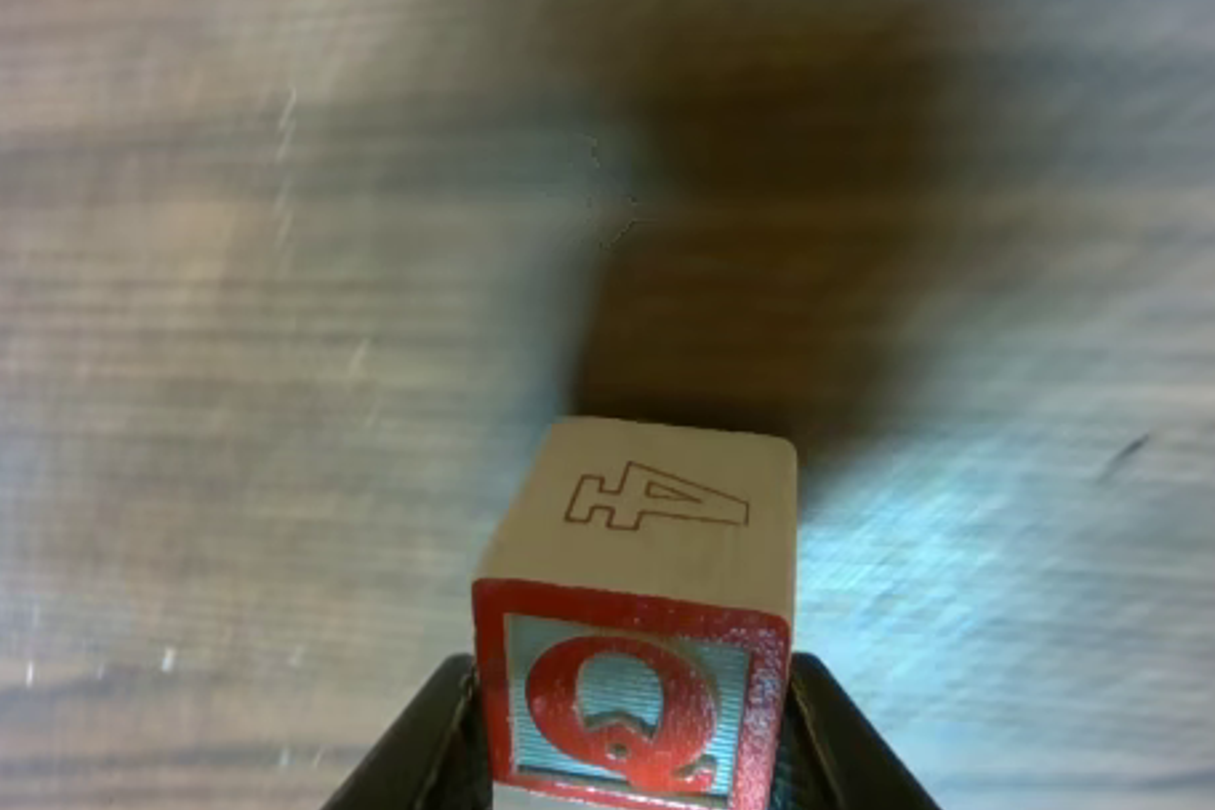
Planning a pinch grasp on the block: how wide is it in centimeters?
Answer:
3.1 centimeters
Say the depth of the block. Give it in centimeters.
Answer:
8.3 centimeters
